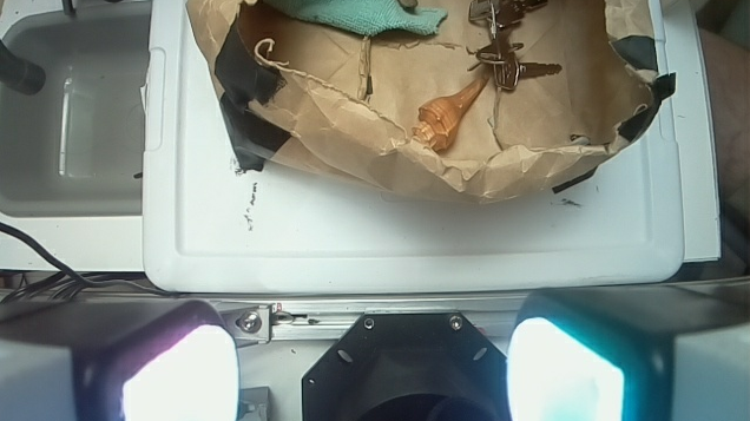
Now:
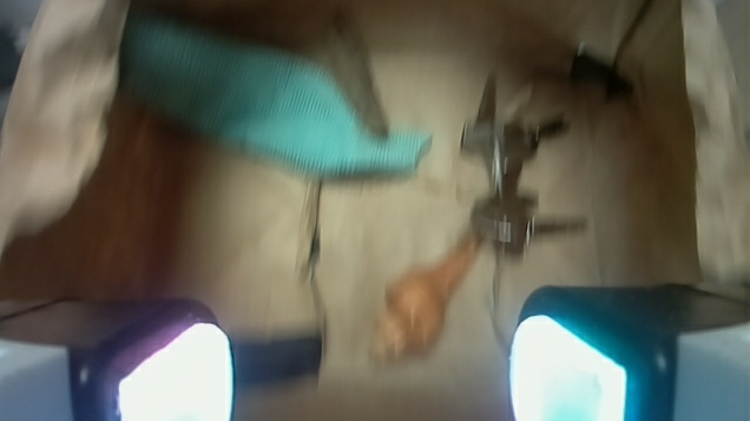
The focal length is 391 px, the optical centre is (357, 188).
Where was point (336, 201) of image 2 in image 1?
[382, 54]
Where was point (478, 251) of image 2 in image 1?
[482, 87]
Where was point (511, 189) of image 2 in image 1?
[505, 45]
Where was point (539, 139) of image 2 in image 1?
[525, 9]
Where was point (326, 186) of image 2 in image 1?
[374, 45]
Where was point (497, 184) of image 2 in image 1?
[495, 42]
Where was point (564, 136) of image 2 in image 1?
[544, 6]
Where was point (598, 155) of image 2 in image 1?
[568, 18]
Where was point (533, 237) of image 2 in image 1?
[521, 77]
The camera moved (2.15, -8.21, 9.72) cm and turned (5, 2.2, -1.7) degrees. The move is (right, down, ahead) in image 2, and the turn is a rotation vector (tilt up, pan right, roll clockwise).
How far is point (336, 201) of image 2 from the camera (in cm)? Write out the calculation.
In image 1: (382, 54)
Lens distortion: small
Corrected for the turn = (382, 54) rotated by (-5, -2.2, 1.7) degrees = (370, 92)
Shift in y = 92 − 201 = -109 px
Pixels from centre = 92 − 188 = -96 px
Depth = (focal length × move down − pixels from centre × move ahead) ÷ shift = (391 × (-8.21) − (-96) × 9.72) ÷ (-109) = (-3210.11 − (-933.12)) ÷ (-109) = -2276.99 ÷ (-109) = 20.9 cm
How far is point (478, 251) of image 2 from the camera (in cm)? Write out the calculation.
In image 1: (482, 87)
Lens distortion: small
Corrected for the turn = (482, 87) rotated by (-5, -2.2, 1.7) degrees = (466, 127)
Shift in y = 127 − 251 = -124 px
Pixels from centre = 127 − 188 = -61 px
Depth = (focal length × move down − pixels from centre × move ahead) ÷ shift = (391 × (-8.21) − (-61) × 9.72) ÷ (-124) = (-3210.11 − (-592.92)) ÷ (-124) = -2617.19 ÷ (-124) = 21.1 cm
